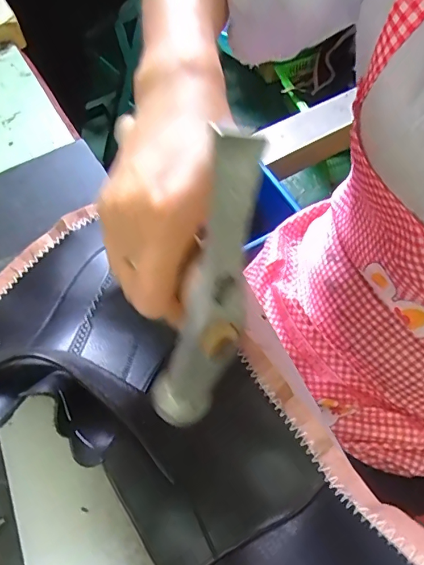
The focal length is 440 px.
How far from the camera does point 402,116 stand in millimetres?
237

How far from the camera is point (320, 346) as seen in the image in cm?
39.9

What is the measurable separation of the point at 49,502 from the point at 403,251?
26.3cm

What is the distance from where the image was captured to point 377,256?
1.026ft

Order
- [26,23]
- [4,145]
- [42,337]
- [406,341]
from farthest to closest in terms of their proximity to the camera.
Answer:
[26,23] → [4,145] → [406,341] → [42,337]

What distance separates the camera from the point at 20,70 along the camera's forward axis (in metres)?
0.545

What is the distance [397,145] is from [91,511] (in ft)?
0.901

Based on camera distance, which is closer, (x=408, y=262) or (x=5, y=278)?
(x=408, y=262)

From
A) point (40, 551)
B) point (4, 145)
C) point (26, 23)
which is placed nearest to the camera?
point (40, 551)

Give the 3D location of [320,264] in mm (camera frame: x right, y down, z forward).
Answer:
(104, -18, 422)

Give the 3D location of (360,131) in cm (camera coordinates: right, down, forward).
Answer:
(9.2, -9.3, 27.4)

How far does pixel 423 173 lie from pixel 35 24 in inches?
38.94

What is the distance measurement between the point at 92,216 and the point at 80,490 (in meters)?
0.229

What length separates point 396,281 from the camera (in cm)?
29.7

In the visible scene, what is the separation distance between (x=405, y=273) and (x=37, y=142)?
1.454ft

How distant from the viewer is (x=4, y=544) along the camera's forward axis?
0.282 meters

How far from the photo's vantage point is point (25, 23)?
0.924m

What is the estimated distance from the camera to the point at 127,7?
1.072m

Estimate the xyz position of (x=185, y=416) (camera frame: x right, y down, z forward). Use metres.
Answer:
(-0.013, 0.068, 0.223)

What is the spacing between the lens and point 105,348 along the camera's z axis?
308 mm

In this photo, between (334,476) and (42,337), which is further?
(42,337)

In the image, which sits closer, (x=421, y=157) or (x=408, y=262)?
(x=421, y=157)
